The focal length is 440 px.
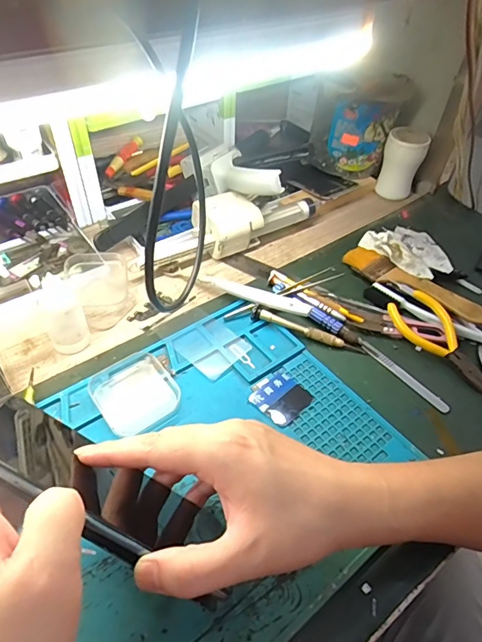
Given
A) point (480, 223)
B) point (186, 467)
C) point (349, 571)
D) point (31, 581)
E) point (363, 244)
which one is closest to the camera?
point (31, 581)

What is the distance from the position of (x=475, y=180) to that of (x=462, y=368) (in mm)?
307

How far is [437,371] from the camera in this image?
0.408 metres

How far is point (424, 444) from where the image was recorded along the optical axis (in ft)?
1.176

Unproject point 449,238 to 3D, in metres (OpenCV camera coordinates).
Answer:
(0.257, -0.102, 0.542)

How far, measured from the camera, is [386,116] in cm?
56.5

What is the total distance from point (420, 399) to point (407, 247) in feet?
0.650

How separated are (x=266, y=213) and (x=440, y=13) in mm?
328

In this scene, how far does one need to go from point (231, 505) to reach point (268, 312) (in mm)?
232

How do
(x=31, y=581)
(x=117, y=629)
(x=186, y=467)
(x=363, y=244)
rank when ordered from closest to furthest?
(x=31, y=581) → (x=186, y=467) → (x=117, y=629) → (x=363, y=244)

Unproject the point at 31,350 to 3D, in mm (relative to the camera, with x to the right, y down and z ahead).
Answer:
(-199, 28, 416)

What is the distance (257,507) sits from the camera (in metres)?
0.226

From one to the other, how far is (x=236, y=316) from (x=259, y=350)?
0.048 metres

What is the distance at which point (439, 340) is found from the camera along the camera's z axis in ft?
1.396

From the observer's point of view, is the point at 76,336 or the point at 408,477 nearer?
the point at 408,477

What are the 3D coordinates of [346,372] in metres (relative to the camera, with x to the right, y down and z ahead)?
(0.098, 0.048, 0.406)

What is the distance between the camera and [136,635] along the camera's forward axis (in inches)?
10.37

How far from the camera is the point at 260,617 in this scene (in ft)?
0.894

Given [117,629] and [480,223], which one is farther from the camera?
[480,223]

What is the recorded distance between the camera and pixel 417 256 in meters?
0.500

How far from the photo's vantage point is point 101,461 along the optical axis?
9.83 inches

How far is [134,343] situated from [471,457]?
295 millimetres

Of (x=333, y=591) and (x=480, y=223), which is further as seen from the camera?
(x=480, y=223)
